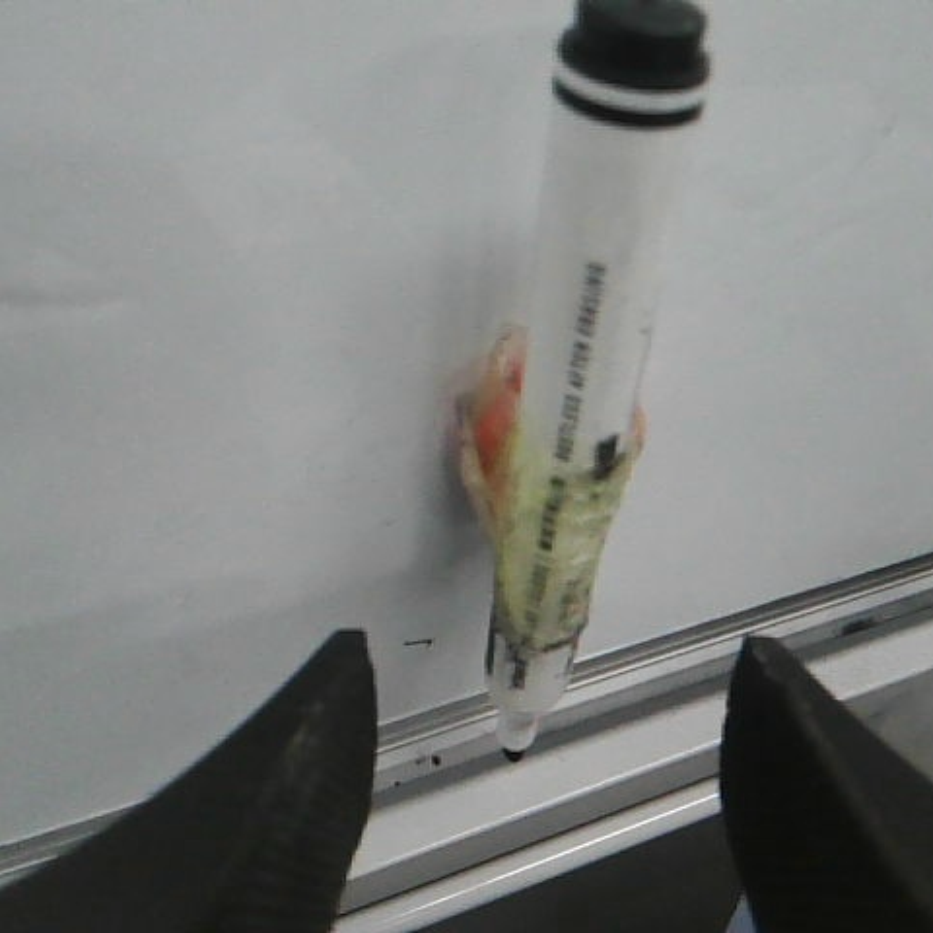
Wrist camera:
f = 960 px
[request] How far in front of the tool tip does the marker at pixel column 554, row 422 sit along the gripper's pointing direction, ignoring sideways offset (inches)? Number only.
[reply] 0.7
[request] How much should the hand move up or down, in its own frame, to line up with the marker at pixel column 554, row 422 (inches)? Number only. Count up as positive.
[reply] 1.2
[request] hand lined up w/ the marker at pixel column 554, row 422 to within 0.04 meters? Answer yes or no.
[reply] Yes
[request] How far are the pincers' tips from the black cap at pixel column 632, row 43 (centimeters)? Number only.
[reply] 7.4
